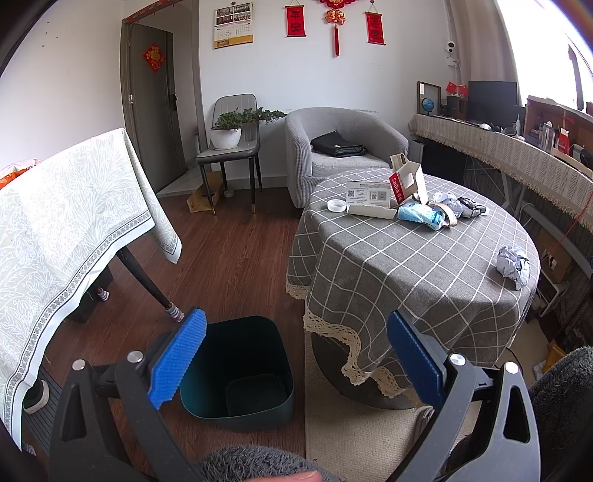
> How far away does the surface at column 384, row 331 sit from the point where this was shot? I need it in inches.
Roughly 9.6 inches.
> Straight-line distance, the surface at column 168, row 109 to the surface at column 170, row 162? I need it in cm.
Roughly 66.9 centimeters.
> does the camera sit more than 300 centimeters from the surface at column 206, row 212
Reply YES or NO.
NO.
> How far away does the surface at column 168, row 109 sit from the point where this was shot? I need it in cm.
Roughly 205.2 centimeters.
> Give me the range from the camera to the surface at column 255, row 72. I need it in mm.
Roughly 1361 millimeters.
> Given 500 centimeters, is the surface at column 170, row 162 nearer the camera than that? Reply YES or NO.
YES.
